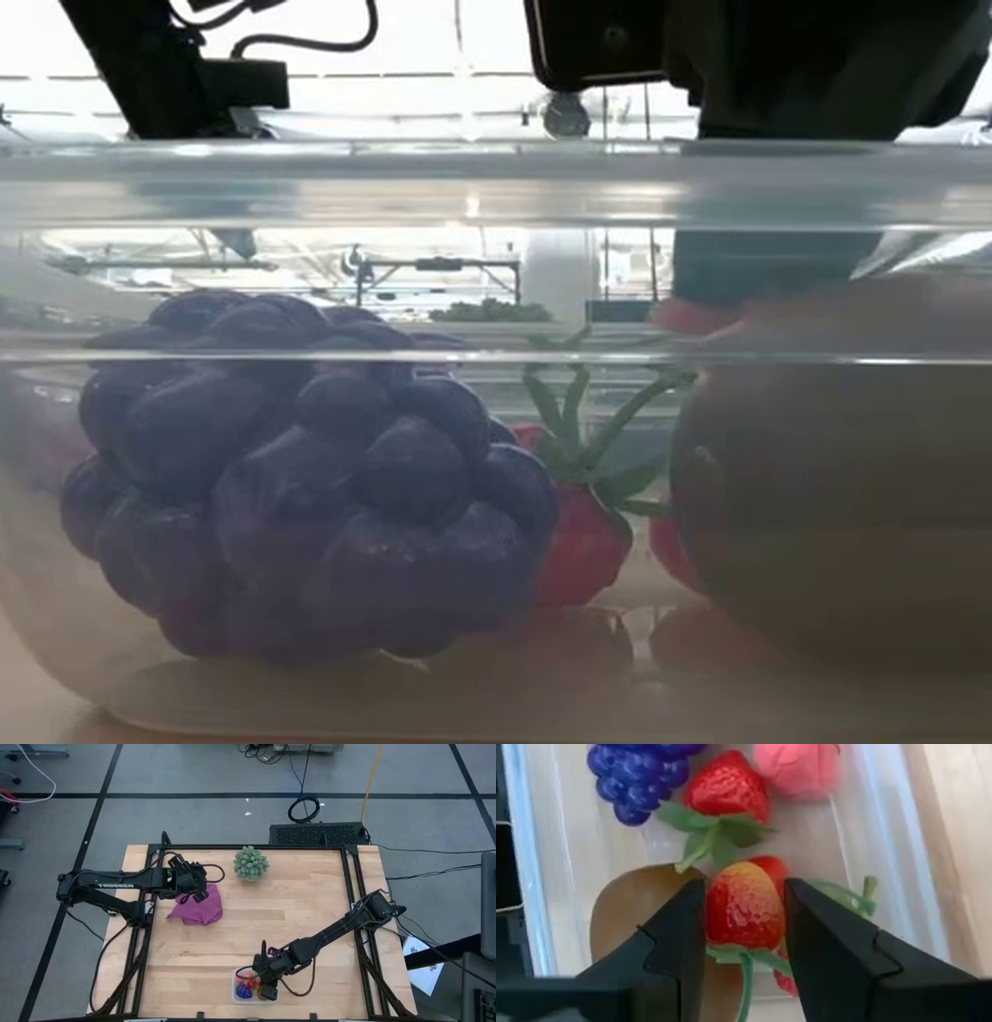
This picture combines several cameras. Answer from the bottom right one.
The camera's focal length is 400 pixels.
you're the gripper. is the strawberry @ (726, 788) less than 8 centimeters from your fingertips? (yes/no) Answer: Yes
